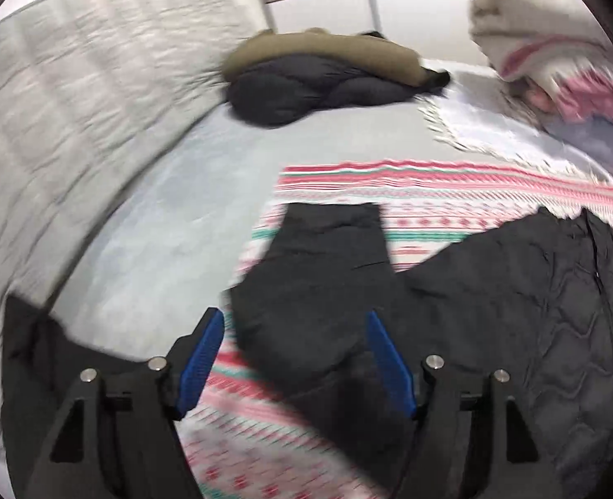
[request] Looking at this photo, is point column 173, row 194 farther from the camera than point column 102, row 326? True or false?
[reply] True.
[request] is point column 355, row 285 further away than 0.2 metres from cam
True or false?
[reply] True.
[request] distance from camera to point column 129, row 234?
[reply] 0.430 metres.
[request] Which one is less deep in the scene, point column 166, row 100 or point column 112, row 269?
[reply] Point column 112, row 269.
[request] Guess how far point column 201, row 169 is from the lens.
[reply] 0.517 metres.
[request] What distance is there between point column 129, row 234 and point column 201, row 169?
[reply] 0.213 metres.
